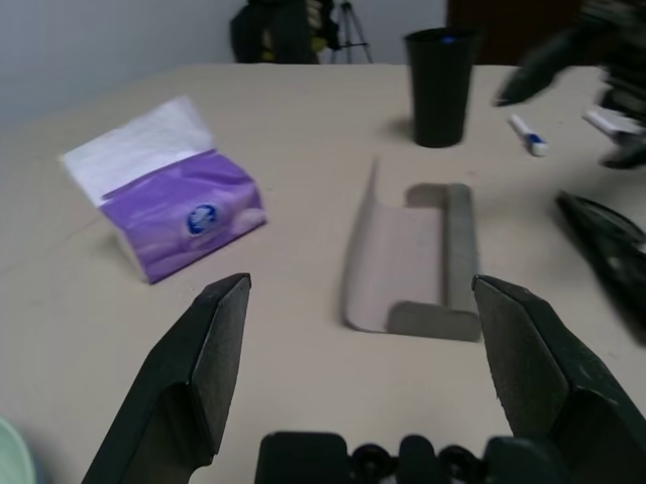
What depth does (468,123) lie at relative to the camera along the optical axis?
0.505 metres

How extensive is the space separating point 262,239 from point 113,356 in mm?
150

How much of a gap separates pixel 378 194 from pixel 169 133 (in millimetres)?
200

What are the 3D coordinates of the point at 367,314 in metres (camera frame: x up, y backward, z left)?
(-0.047, -0.264, -0.027)

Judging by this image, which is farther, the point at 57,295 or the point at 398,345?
the point at 57,295

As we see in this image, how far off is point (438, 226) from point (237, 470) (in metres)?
0.235

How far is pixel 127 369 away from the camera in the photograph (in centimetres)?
25.4

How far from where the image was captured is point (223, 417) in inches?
3.72

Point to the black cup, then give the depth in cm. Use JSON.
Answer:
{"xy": [439, 85], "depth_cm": 41.1}

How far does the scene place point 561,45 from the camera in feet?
0.758

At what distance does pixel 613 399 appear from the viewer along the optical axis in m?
0.068

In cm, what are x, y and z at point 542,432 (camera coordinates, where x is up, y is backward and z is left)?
(-3.8, -7.9, -4.3)

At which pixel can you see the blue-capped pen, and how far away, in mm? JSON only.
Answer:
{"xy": [527, 134], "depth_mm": 435}

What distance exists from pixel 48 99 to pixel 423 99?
1242mm

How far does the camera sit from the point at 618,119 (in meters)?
0.455

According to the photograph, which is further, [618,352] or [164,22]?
[164,22]

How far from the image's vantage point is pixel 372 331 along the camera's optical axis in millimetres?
253

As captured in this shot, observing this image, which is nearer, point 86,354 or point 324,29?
point 86,354

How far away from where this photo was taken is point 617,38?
22.8cm
